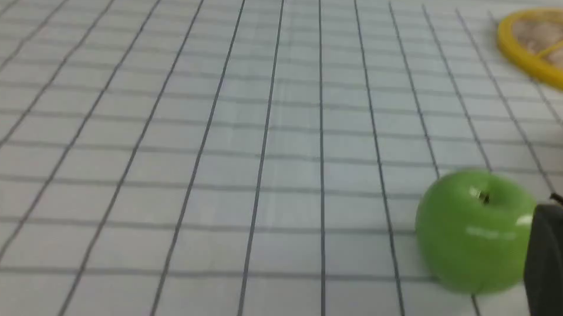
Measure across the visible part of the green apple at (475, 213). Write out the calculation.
Actual size ≈ 7.7 cm
Endpoints: (461, 292), (483, 169)
Apparent size = √((483 − 461)² + (292 − 169)²) = 125 px
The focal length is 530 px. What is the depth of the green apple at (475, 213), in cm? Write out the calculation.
Depth = focal length × actual size / apparent size = 530 × 7.7 / 125 = 32.6 cm
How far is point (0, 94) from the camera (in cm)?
43.8
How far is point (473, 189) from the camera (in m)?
0.320
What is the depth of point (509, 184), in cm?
33.0
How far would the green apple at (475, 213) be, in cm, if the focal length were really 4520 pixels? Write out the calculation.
Depth = focal length × actual size / apparent size = 4520 × 7.7 / 125 = 278.4 cm
